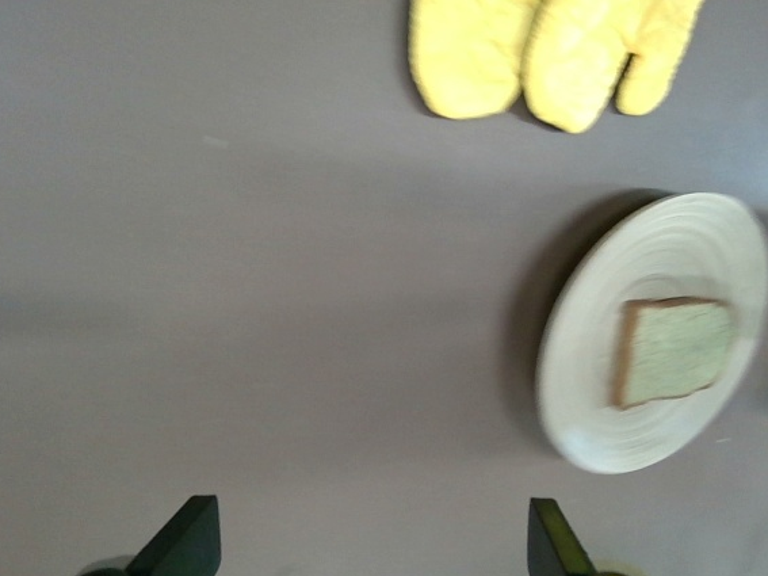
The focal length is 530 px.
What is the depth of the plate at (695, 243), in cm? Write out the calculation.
True size: about 30.2 cm
Edge pixels: (579, 465), (728, 197)
Size in pixels = sqrt((728 - 579)^2 + (465 - 197)^2) = 307 px
Depth = focal length * true size / size in pixels = 530 * 30.2 / 307 = 52.1 cm
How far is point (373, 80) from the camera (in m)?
0.365
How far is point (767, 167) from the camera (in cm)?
56.1
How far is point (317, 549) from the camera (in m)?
0.488
